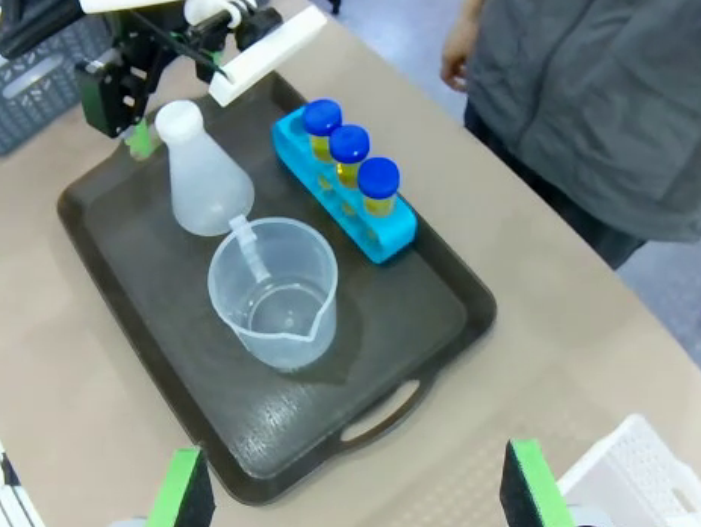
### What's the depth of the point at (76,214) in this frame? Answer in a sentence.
The point at (76,214) appears at a camera distance of 21.4 in.

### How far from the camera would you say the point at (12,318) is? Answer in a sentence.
The point at (12,318) has a depth from the camera of 20.0 in.

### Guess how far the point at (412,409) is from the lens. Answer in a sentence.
The point at (412,409) sits 16.9 in from the camera.

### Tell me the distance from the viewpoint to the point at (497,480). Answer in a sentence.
The picture puts the point at (497,480) at a depth of 17.3 in.

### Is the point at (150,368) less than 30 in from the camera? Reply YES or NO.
YES

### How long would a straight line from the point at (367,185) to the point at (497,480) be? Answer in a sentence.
The actual distance between the point at (367,185) and the point at (497,480) is close to 10.8 in.

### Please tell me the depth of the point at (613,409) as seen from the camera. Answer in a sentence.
Along the camera's viewing axis, the point at (613,409) is 18.2 in out.

